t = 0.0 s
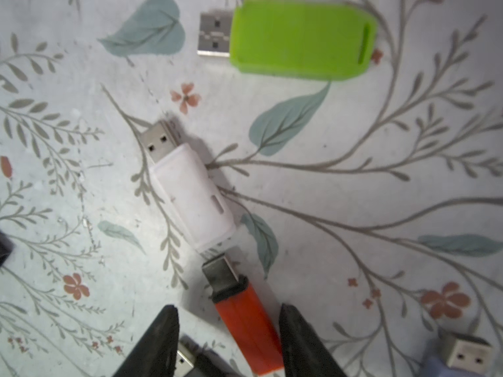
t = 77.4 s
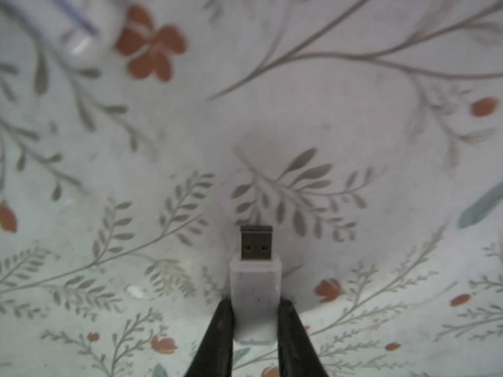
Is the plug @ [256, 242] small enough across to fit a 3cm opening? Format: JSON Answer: {"result": true}
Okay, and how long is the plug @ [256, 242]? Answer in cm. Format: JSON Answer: {"result_cm": 5.1}
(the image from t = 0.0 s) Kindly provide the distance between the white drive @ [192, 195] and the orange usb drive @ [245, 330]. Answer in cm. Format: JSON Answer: {"result_cm": 5.8}
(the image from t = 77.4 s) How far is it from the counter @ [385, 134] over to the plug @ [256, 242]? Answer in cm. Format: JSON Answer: {"result_cm": 5.6}
